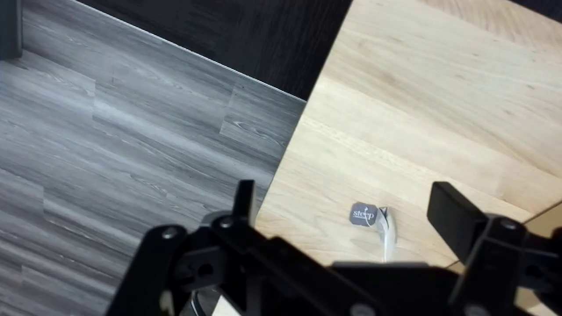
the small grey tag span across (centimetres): 2.8
